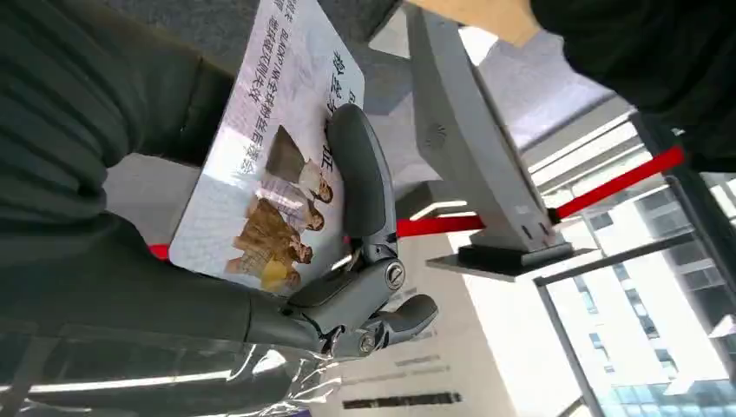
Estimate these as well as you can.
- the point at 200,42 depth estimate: 132.2 centimetres
